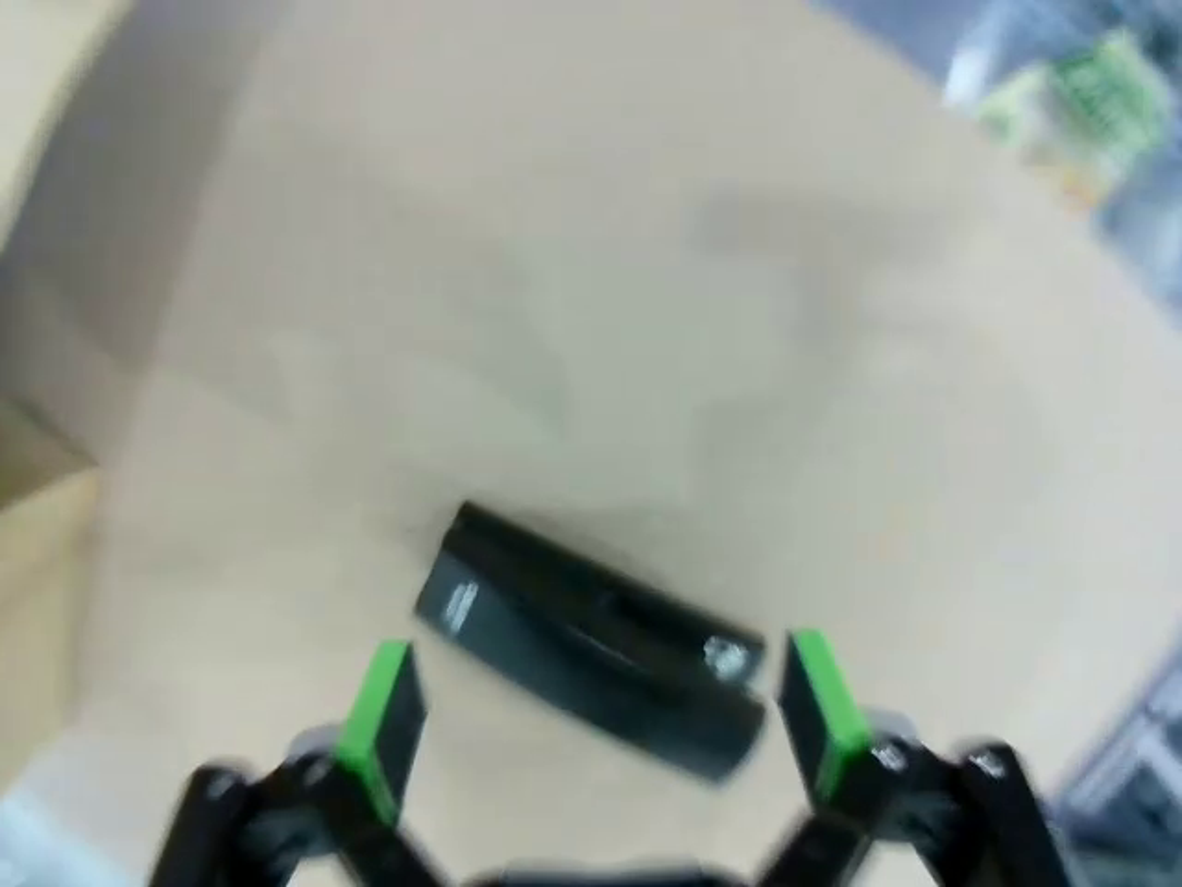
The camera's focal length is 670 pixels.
physical length of the stapler - 4.3 inches.
depth reading for the stapler - 7.2 inches.
